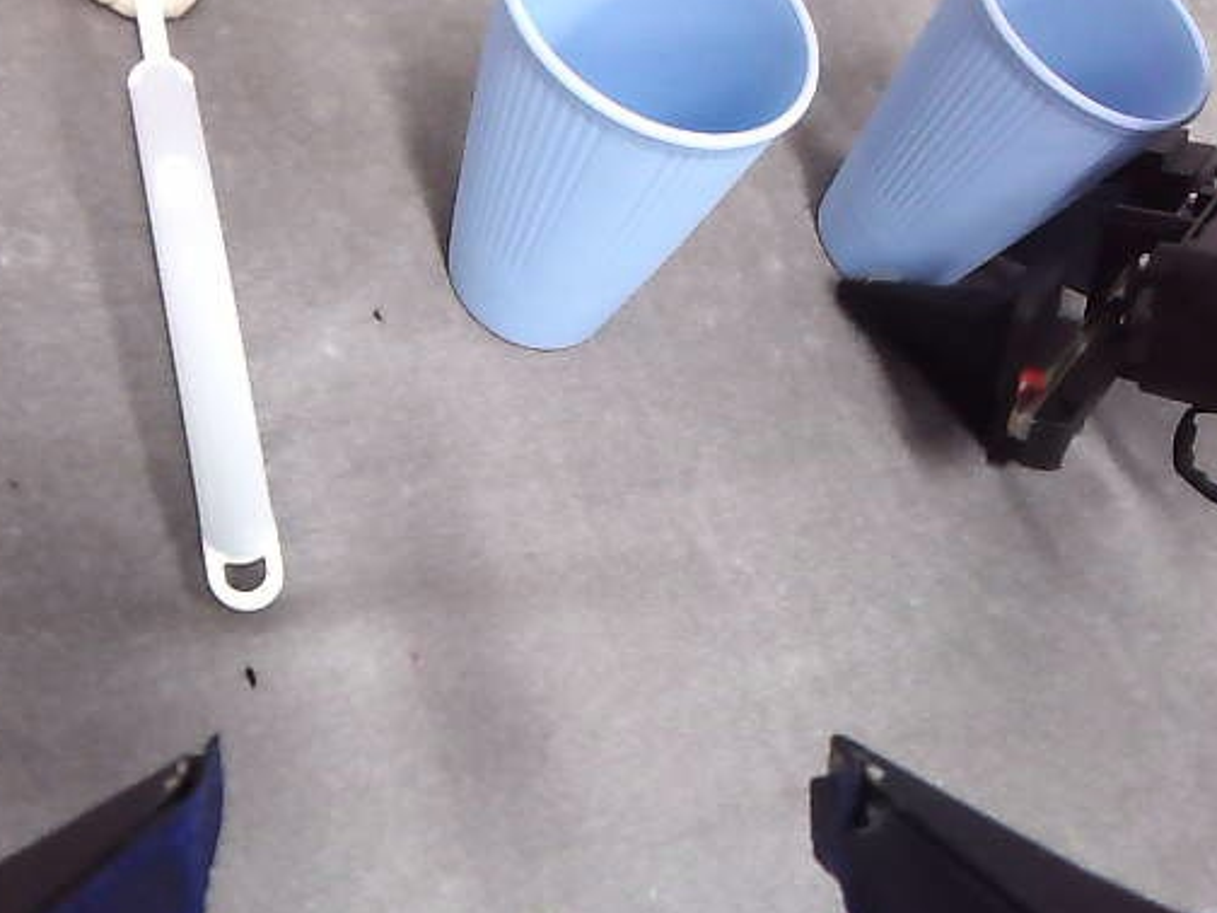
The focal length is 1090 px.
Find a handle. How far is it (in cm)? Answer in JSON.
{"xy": [240, 532], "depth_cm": 28.7}
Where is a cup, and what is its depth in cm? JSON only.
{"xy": [556, 240], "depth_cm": 29.4}
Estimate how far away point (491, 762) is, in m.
0.29
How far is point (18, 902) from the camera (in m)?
0.07
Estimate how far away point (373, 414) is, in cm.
32.4
